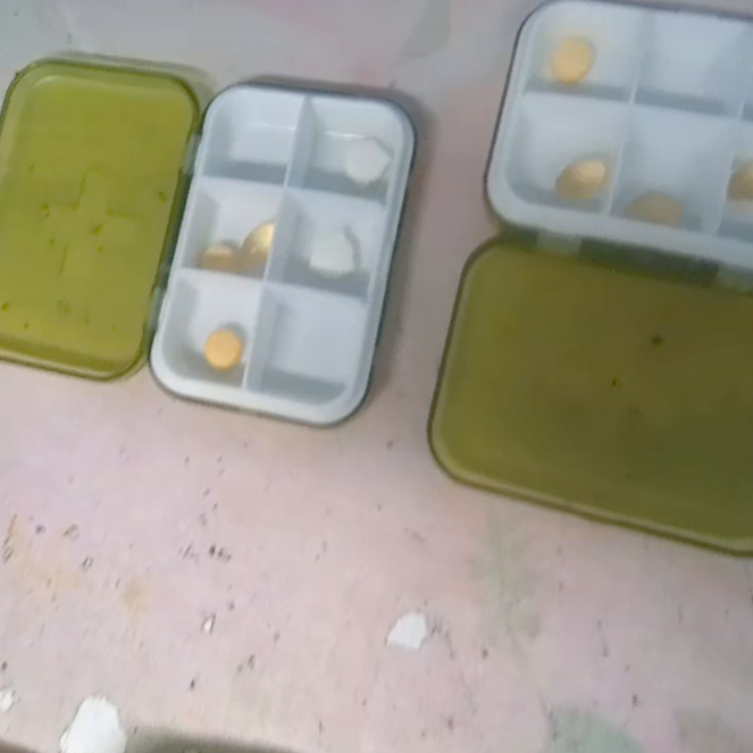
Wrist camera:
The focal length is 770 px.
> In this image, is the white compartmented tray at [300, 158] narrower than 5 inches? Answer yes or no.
Yes
